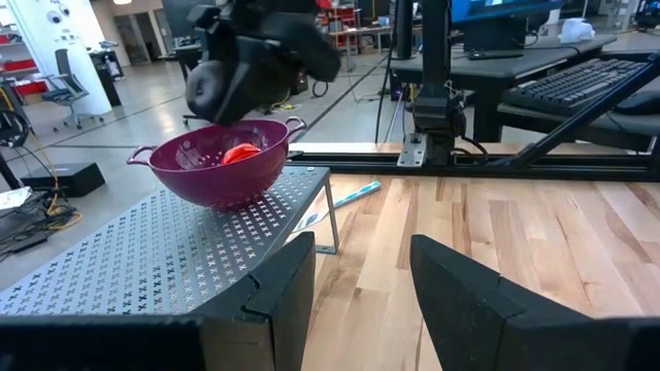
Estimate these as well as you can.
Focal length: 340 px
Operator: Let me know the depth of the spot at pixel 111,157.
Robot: 348 centimetres.
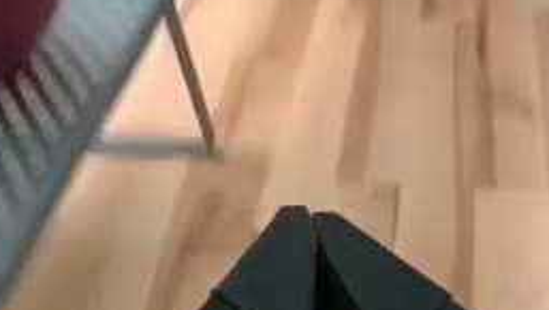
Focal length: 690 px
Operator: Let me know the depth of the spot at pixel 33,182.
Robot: 30 centimetres.
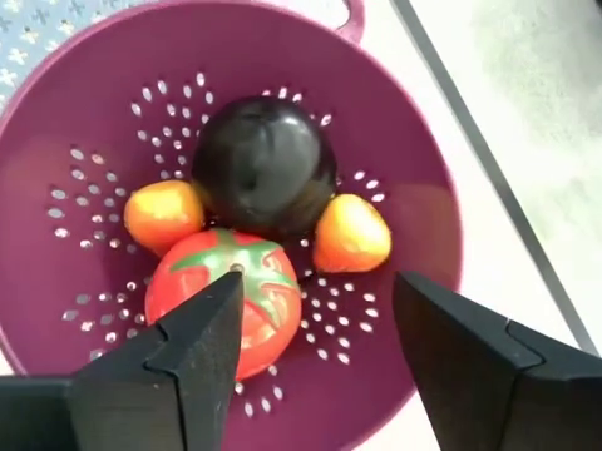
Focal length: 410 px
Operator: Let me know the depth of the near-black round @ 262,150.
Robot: 13 centimetres.
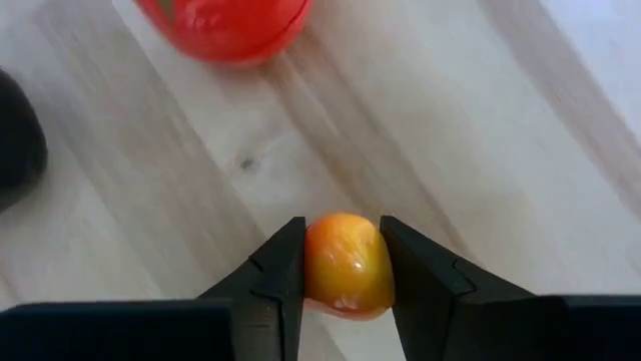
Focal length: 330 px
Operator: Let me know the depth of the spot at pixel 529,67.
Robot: 12 centimetres.
